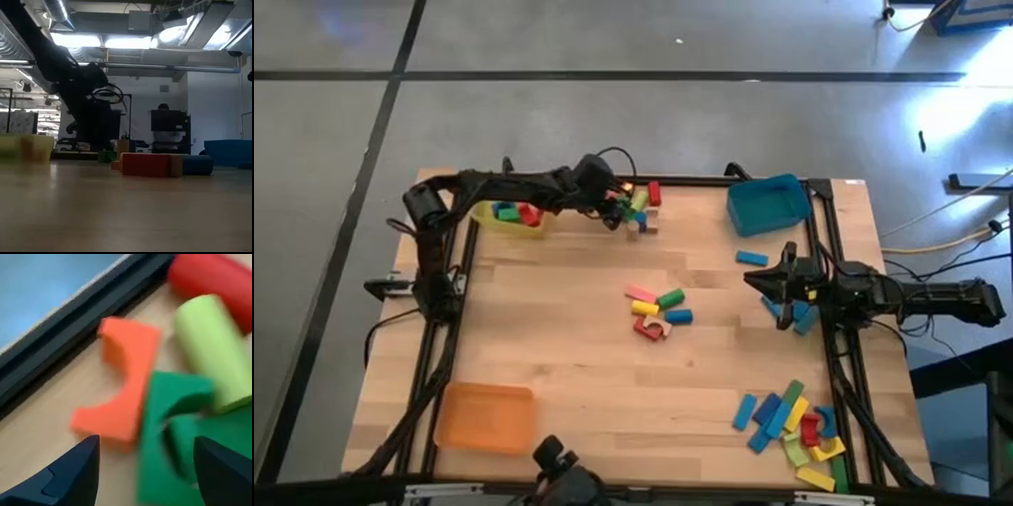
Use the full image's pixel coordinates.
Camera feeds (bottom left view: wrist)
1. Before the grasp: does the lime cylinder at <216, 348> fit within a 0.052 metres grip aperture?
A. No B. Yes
B
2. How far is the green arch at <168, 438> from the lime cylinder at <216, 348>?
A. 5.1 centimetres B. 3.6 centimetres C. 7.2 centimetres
A
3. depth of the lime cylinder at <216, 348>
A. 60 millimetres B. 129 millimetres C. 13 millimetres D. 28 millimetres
B
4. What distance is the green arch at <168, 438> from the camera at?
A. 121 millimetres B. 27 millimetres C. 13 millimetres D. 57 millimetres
A
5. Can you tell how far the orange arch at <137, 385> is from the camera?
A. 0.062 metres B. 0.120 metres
B
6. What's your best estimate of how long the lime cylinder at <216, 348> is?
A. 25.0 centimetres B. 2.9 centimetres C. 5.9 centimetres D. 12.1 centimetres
C
